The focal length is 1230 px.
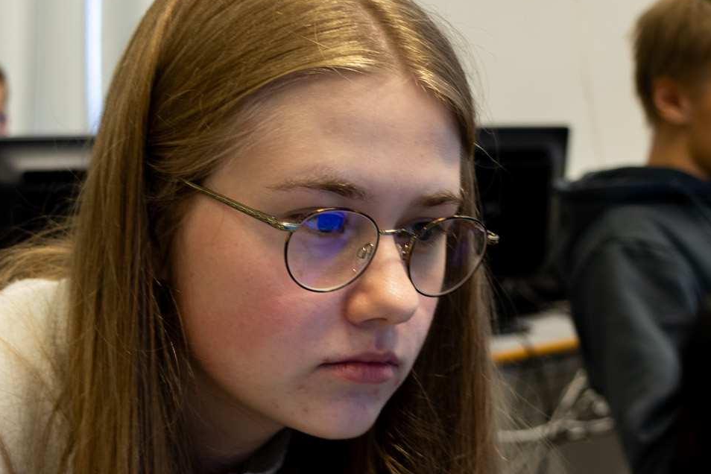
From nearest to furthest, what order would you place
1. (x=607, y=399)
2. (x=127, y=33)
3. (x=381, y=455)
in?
(x=381, y=455) → (x=607, y=399) → (x=127, y=33)

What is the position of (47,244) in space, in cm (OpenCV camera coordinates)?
(-28, 1, 110)

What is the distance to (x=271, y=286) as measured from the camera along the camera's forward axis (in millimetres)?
783

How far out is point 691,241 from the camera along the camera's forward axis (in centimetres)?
192

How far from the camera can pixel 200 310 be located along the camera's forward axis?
82 cm

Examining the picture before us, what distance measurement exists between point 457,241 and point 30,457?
1.08 ft

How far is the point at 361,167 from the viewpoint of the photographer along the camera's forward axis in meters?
0.79

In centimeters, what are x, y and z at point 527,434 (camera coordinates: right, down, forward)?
(17, 20, 126)

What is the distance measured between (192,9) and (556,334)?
2314 millimetres

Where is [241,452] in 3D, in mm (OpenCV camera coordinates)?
(-89, 168, 951)

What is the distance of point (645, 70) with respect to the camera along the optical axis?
2.07 metres

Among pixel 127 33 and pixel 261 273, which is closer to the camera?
pixel 261 273

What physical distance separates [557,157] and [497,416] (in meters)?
2.26

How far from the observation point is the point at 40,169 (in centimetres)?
193

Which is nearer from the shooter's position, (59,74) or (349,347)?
(349,347)

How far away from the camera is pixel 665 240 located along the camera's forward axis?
1.91 metres

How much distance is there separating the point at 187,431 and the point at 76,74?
4.15 m

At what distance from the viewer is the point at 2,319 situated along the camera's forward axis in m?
0.88

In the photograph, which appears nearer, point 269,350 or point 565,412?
point 269,350

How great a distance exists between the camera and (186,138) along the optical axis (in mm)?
817

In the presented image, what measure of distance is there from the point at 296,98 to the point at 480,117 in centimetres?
20

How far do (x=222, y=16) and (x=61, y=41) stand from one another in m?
4.21

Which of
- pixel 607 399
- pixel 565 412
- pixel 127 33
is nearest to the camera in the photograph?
pixel 607 399
